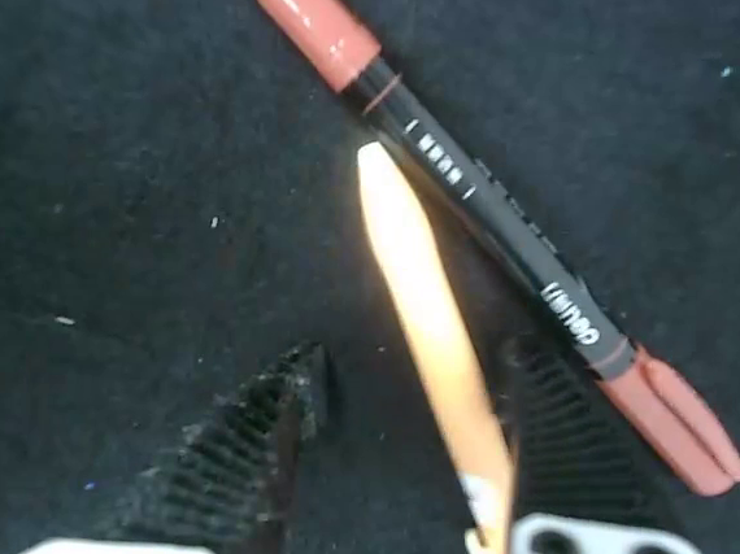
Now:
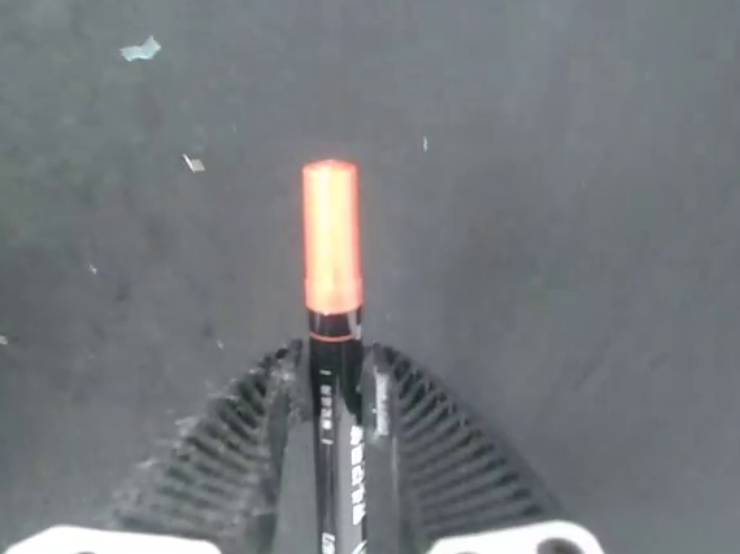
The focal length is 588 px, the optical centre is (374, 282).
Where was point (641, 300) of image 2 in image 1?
out of view
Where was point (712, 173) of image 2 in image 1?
out of view
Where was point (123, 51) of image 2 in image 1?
out of view
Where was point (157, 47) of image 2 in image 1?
out of view
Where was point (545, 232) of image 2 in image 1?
out of view
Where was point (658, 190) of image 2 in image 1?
out of view
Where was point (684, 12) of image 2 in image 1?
out of view
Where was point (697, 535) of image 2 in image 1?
out of view
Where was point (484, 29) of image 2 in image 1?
out of view
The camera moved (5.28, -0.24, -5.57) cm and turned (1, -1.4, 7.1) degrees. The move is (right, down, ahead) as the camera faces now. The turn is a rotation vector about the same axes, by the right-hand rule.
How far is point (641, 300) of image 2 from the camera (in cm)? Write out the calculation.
Match in image 1: out of view, so can't triangulate
Depth by eye: about 18.4 cm
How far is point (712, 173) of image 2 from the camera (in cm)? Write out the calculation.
Match in image 1: out of view, so can't triangulate
Depth by eye: about 17.6 cm
